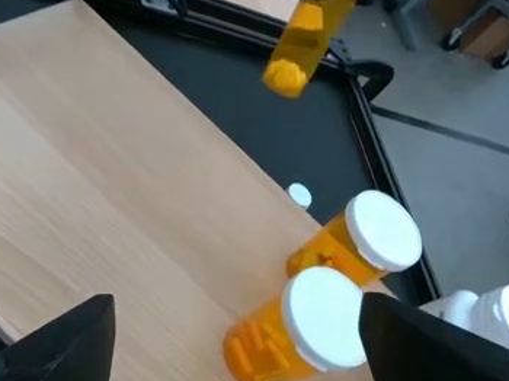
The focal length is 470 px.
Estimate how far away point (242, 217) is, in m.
0.296
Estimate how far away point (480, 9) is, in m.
2.997
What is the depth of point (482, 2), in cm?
297.8
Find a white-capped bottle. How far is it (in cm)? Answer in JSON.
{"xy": [503, 314], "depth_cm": 22.3}
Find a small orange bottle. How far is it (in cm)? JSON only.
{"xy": [294, 342], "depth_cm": 19.2}
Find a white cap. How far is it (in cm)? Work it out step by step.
Pixel: (323, 298)
Edges: (321, 266), (326, 369)
Apparent size = sqrt((326 - 321)^2 + (369 - 266)^2) = 103 px
Actual size ≈ 4.5 cm
Depth = focal length * actual size / apparent size = 470 * 4.5 / 103 = 20.5 cm
